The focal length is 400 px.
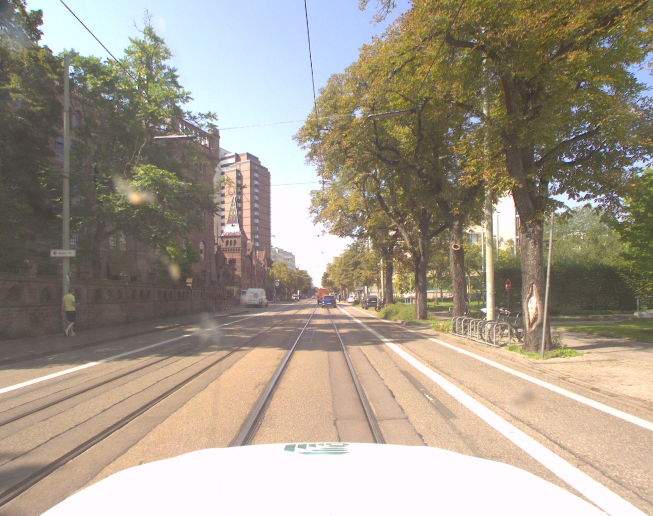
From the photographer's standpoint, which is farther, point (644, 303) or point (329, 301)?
point (329, 301)

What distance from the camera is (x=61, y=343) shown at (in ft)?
41.1

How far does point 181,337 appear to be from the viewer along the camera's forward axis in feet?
48.9

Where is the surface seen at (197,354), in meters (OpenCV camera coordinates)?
(-3.39, 2.49, 10.13)

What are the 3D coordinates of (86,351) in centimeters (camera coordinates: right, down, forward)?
(-725, 278, 1157)

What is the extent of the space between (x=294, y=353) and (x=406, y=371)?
3518 millimetres

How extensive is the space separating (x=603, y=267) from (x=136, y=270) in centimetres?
3974

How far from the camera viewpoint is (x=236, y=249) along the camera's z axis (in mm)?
71248

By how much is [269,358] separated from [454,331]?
27.0 feet

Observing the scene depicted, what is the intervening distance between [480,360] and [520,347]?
2.10 meters

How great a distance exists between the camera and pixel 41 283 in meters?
14.6

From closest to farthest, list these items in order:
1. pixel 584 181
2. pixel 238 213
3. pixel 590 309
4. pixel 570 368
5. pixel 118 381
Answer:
pixel 118 381
pixel 570 368
pixel 584 181
pixel 590 309
pixel 238 213

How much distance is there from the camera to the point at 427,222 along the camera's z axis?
892 inches

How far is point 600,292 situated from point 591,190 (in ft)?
57.2

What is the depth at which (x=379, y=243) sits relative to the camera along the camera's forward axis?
3233 centimetres

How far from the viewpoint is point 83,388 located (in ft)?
20.5

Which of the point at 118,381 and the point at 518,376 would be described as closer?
the point at 118,381

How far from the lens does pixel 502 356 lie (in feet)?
32.9

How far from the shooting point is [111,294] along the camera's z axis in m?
19.5

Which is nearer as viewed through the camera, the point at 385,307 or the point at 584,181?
the point at 584,181

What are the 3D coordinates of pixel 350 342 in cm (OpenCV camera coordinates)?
(72, 266, 1248)

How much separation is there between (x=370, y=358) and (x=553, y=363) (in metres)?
4.00

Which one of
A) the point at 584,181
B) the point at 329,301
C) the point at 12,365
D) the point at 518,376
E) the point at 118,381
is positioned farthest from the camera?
the point at 329,301
